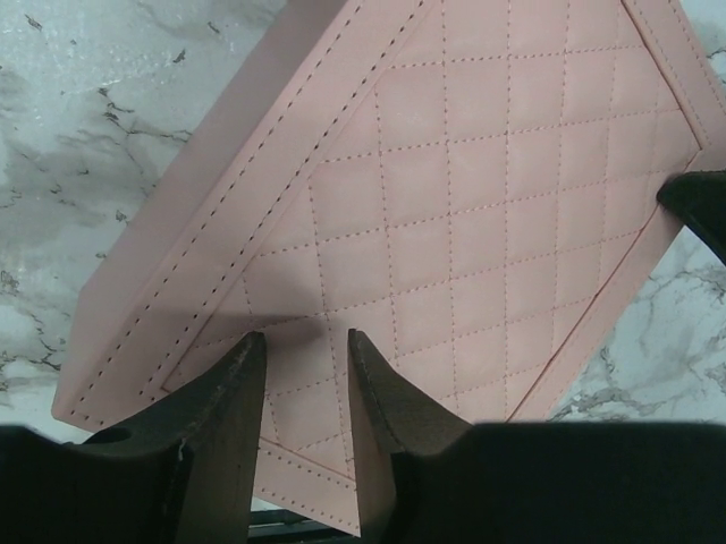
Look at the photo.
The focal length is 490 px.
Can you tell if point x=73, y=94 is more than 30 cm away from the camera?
No.
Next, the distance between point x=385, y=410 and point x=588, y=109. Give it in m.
Between point x=385, y=410 and point x=588, y=109, the distance is 0.143 m.
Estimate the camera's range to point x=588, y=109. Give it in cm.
From the viewpoint of this photo, point x=588, y=109 is 17.7 cm away.
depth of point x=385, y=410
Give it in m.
Point x=385, y=410 sits 0.085 m from the camera.
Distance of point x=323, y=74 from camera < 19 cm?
Yes.
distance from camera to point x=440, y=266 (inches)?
The camera sees point x=440, y=266 at a depth of 6.7 in.
